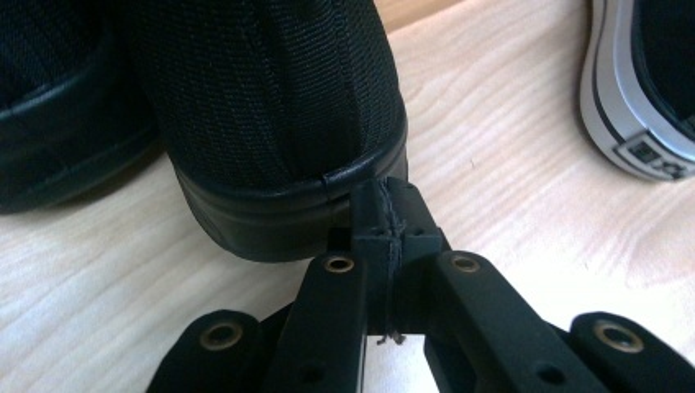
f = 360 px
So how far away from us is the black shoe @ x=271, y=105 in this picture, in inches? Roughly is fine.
4

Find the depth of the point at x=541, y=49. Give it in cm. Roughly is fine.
20

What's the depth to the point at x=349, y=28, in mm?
100

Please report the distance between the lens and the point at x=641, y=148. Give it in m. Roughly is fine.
0.16

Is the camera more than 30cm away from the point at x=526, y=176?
No.

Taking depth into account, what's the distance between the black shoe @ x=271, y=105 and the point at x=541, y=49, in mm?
178

